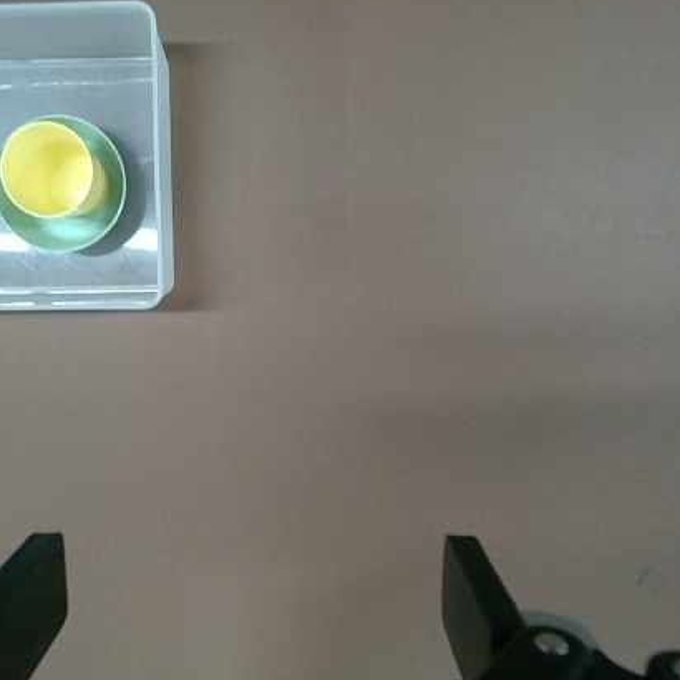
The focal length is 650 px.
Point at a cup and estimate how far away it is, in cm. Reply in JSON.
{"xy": [52, 178], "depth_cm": 54.7}
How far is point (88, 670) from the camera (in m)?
0.649
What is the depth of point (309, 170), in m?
0.606
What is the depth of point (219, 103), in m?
0.602
